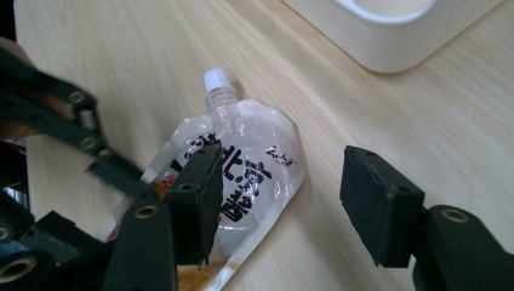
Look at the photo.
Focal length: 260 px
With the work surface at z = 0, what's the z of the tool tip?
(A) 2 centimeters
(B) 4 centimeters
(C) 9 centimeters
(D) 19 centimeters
B
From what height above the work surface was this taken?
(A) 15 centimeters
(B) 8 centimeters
A
